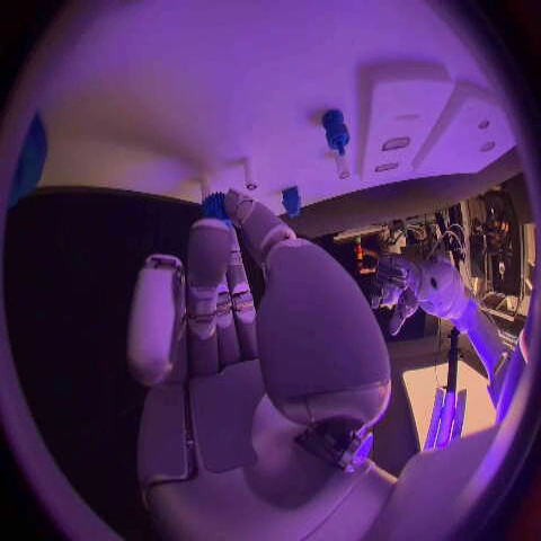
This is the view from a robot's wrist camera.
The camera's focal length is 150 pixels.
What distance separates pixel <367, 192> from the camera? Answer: 18.6 cm
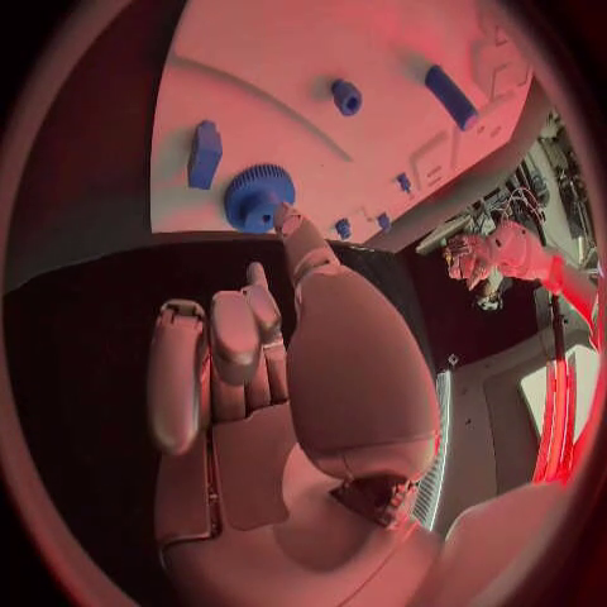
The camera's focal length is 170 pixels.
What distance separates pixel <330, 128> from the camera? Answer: 8.7 cm
